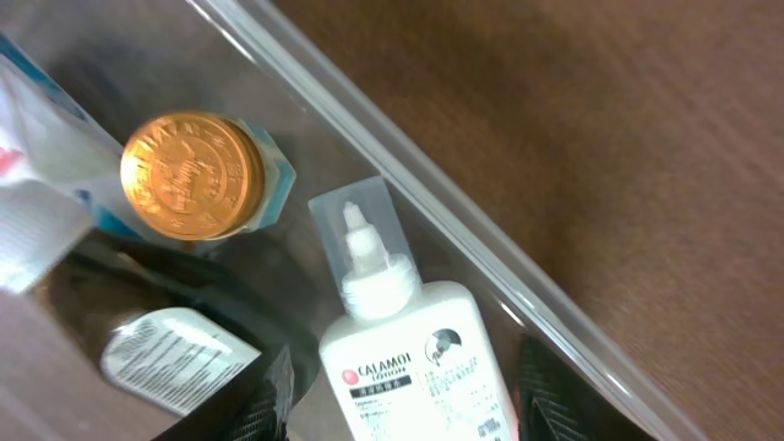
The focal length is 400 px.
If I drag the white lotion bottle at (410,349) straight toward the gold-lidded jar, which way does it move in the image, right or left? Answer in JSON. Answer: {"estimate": "left"}
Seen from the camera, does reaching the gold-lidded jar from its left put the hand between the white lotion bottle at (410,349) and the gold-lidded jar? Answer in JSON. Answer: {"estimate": "no"}
